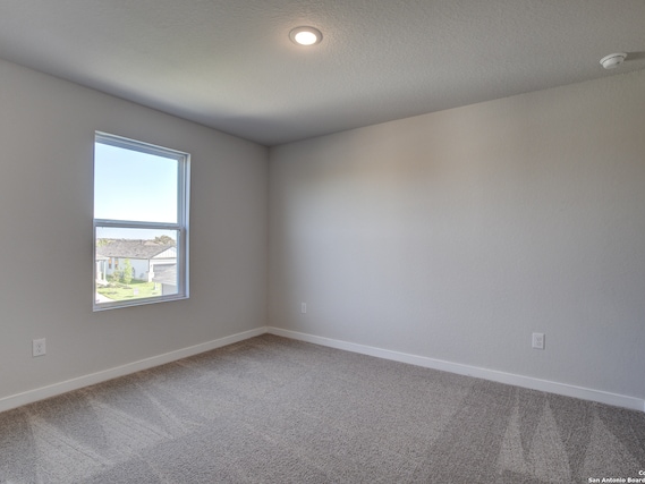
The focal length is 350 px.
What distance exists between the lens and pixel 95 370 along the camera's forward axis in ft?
9.41

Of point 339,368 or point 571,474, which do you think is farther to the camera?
point 339,368

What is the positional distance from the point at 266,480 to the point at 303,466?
8.1 inches

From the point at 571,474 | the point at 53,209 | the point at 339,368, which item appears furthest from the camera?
the point at 339,368

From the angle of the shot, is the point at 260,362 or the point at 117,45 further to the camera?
the point at 260,362

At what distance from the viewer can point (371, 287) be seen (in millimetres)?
3669

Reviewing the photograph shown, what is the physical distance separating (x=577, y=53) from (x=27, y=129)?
149 inches

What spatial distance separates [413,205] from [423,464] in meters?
2.21

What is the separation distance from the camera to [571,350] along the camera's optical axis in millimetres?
2646

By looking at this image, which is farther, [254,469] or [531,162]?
[531,162]

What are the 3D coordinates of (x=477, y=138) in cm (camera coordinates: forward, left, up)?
(305, -137, 91)

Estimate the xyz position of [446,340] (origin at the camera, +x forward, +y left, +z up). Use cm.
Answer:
(321, -115, -92)

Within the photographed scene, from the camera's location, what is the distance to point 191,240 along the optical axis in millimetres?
3599

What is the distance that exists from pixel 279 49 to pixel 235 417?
244 centimetres

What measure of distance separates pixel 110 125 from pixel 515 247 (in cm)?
355

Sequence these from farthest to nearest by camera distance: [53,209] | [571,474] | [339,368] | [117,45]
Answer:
[339,368] → [53,209] → [117,45] → [571,474]

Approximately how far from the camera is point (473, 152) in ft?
10.1

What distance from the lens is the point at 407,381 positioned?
9.68 ft

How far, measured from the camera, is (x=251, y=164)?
4274 mm

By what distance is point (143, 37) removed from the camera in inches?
82.6

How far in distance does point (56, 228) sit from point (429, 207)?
311cm

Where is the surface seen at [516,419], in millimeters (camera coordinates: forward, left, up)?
(2302, -1292, -1186)

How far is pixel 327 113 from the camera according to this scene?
11.0 ft
